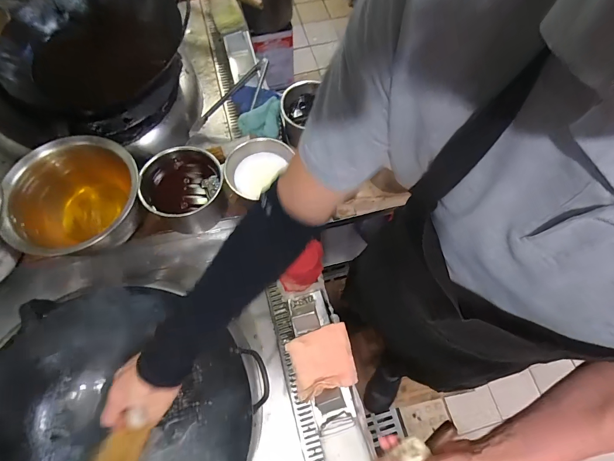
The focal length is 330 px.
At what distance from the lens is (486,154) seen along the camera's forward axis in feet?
0.807

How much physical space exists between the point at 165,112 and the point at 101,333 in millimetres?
564

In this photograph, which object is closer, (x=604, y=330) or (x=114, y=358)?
(x=604, y=330)

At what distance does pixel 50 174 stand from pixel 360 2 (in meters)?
0.704

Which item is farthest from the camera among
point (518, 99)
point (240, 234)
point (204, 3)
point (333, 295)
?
point (333, 295)

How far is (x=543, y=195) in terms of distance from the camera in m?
0.231

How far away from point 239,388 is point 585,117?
598mm

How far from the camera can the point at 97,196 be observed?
29.78 inches

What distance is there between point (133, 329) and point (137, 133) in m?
0.494

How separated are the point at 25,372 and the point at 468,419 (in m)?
1.475

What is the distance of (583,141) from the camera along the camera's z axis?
0.181 metres

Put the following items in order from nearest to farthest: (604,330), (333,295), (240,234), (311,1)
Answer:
1. (604,330)
2. (240,234)
3. (333,295)
4. (311,1)

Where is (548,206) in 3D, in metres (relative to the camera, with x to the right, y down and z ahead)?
(0.171, -0.017, 0.232)

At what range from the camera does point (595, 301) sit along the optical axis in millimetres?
246

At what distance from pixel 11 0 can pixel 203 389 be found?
4.264 ft

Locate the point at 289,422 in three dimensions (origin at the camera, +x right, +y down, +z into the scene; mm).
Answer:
(-37, 415, 708)

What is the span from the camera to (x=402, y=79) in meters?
0.237

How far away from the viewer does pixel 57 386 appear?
0.562 metres

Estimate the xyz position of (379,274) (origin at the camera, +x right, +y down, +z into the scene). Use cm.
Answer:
(17.2, 10.3, 77.4)

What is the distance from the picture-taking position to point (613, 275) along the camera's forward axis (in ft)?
0.741

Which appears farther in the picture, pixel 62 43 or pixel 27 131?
pixel 62 43

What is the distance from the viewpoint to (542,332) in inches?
11.68
